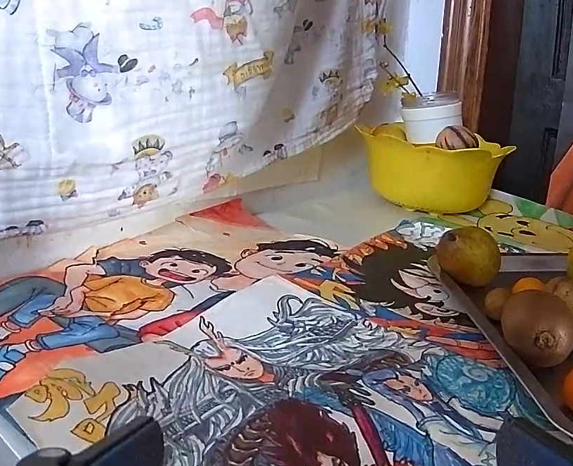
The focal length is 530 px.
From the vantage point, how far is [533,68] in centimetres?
89.8

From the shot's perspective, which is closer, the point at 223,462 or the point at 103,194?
the point at 223,462

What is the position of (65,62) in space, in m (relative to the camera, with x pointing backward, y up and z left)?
(-0.346, 0.127, 0.162)

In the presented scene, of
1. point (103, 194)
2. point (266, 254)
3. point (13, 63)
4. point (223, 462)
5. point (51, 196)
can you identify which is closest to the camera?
point (223, 462)

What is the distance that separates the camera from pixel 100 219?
0.419m

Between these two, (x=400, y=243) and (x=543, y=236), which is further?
(x=543, y=236)

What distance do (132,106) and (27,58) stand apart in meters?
0.097

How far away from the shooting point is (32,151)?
1.114 ft

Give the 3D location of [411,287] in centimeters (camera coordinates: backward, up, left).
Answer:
(-44.5, -4.7, -10.9)

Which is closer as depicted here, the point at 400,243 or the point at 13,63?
the point at 13,63

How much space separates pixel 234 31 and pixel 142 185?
16.4 centimetres

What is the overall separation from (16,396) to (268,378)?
14.8 cm

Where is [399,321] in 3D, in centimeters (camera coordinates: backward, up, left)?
(-38.4, -6.6, -8.5)

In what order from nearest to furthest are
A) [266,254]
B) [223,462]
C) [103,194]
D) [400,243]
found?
[223,462] < [103,194] < [266,254] < [400,243]

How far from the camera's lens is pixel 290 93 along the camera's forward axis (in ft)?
1.968

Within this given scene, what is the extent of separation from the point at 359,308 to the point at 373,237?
0.606 ft

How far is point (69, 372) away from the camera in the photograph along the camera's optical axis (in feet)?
0.866

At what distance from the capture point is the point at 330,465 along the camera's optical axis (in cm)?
21.6

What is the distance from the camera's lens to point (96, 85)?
0.367m

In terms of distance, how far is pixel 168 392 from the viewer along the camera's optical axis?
0.270 meters

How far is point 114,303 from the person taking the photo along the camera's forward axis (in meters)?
0.376

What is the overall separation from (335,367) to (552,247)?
419 mm
